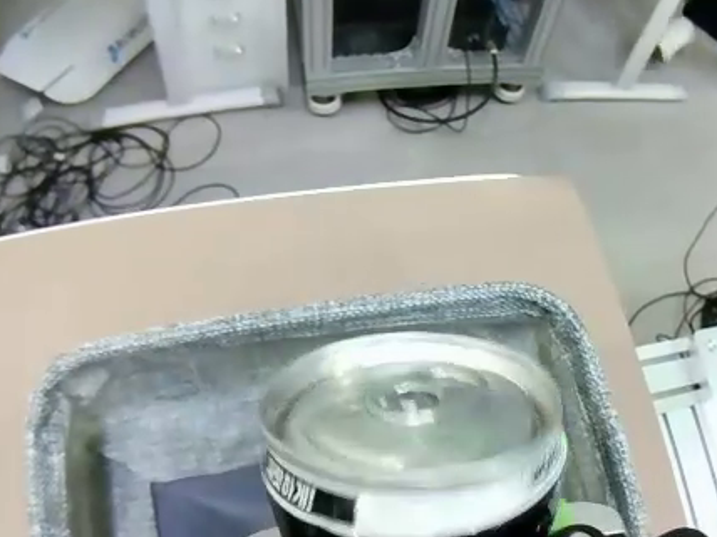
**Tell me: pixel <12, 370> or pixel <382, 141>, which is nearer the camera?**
pixel <12, 370>

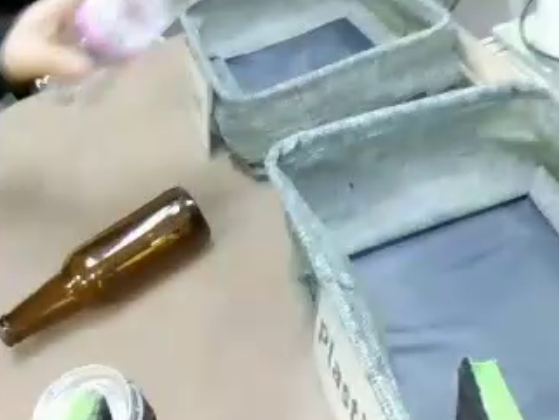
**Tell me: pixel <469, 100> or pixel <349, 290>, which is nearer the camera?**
pixel <349, 290>

